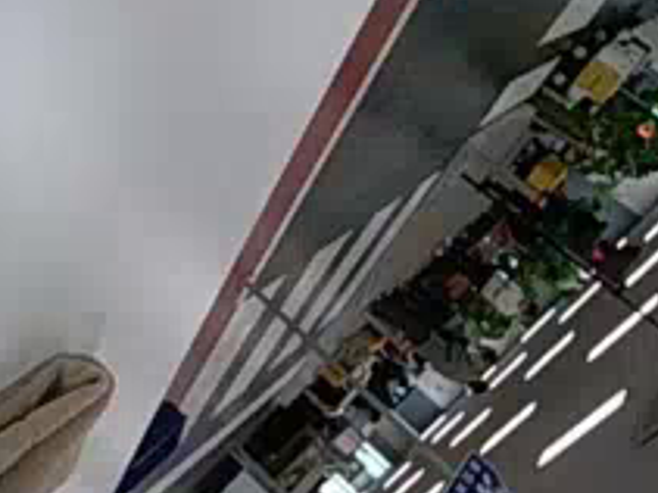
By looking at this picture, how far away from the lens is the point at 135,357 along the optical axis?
0.646m

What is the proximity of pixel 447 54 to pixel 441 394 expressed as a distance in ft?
25.480

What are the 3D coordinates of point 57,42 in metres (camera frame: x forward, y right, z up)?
(0.276, -0.117, 0.088)

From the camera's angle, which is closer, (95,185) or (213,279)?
(95,185)

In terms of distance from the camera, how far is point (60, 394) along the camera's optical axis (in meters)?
0.501

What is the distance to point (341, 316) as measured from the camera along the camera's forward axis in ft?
25.680

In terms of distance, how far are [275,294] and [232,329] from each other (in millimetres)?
412

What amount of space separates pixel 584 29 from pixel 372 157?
14.632 ft

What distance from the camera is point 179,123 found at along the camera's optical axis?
410mm

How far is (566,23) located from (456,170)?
1643mm

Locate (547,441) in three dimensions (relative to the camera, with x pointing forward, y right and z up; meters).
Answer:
(7.613, 2.279, -2.075)

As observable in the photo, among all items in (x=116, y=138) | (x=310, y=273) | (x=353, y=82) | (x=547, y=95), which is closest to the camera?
(x=116, y=138)

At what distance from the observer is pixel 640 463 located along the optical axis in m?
5.376

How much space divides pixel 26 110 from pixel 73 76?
0.090 feet

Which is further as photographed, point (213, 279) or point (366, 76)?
point (366, 76)

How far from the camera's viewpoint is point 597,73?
809.8cm

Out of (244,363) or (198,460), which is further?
(198,460)

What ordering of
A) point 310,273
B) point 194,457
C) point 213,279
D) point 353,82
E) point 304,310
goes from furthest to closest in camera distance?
point 194,457 > point 304,310 > point 310,273 > point 353,82 > point 213,279

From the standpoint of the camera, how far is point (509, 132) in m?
8.024

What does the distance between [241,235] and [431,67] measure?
12.057ft

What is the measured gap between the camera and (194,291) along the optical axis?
65.6 cm

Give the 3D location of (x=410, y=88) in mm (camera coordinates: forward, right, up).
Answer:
(4064, 459, 928)

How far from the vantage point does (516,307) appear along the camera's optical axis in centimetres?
965.8
